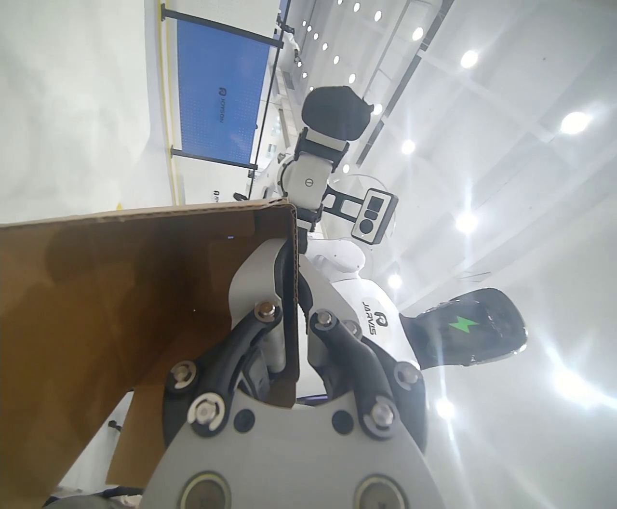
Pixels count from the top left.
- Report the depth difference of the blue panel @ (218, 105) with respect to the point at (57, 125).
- about 2.44 m
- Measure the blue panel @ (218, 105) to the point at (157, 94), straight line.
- about 0.66 m
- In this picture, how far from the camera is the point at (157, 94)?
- about 2.27 m
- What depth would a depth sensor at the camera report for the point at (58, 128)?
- about 0.23 m
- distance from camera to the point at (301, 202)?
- about 0.26 m
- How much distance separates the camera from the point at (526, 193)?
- about 3.39 m
